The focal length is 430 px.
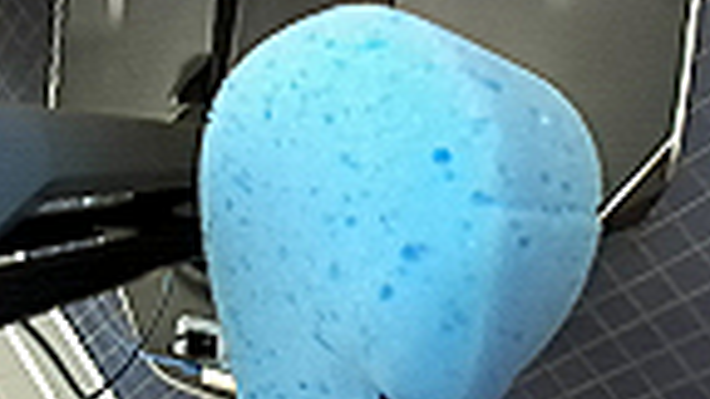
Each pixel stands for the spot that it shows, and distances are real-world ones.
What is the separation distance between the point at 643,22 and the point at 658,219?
372 millimetres

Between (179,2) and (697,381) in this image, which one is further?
(697,381)

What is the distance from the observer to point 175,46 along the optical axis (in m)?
0.459

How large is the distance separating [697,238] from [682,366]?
0.189 metres

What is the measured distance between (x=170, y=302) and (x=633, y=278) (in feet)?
2.053

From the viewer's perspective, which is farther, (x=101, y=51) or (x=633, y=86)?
(x=101, y=51)

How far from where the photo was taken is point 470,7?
0.372m

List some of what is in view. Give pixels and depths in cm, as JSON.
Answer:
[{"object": "dark blue-grey small-tiled floor", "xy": [692, 288], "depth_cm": 60.4}]

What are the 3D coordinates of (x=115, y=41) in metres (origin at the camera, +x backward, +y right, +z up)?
(-0.485, -0.270, 0.179)

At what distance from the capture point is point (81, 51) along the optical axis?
0.500 meters

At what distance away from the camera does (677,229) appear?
1.968 feet

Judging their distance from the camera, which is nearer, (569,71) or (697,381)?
(569,71)

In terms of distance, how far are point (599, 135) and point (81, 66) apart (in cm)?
54.5

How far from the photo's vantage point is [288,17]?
456 millimetres

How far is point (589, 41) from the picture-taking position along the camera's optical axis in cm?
34.6

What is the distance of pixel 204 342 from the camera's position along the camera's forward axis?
17.64 inches

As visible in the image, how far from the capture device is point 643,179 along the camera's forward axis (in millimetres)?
339

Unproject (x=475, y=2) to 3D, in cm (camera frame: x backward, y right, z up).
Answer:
(-37.1, 10.2, 16.6)
